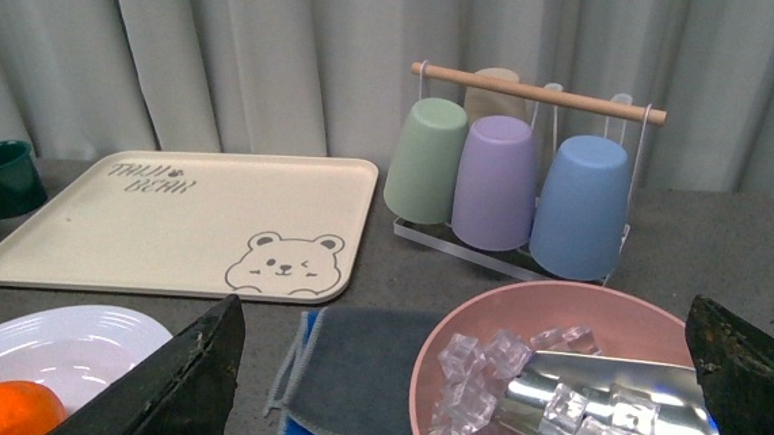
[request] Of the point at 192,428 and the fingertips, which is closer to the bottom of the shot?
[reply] the point at 192,428
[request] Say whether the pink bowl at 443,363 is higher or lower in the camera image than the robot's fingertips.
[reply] lower
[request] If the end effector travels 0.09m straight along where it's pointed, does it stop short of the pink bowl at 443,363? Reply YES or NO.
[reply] YES
